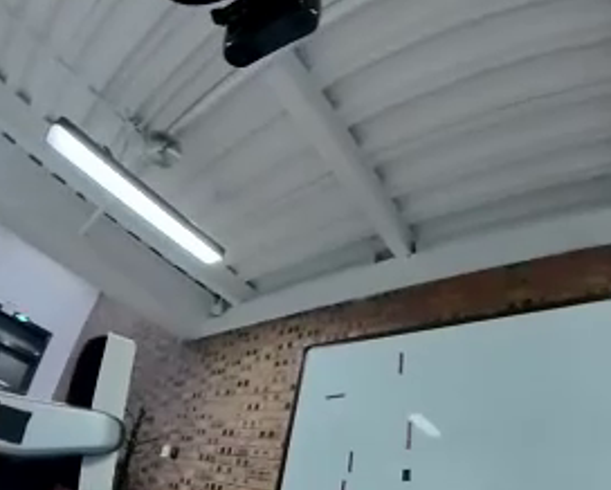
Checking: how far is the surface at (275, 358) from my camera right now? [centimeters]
Depth: 225.5 cm.
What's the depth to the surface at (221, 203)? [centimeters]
It's about 242.0 cm away.
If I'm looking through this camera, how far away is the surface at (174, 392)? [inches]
Close to 111.2 in.
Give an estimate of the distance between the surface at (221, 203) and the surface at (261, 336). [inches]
The distance is about 39.2 in.
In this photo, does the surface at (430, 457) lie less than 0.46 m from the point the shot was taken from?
no
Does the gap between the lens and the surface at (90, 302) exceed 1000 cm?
no
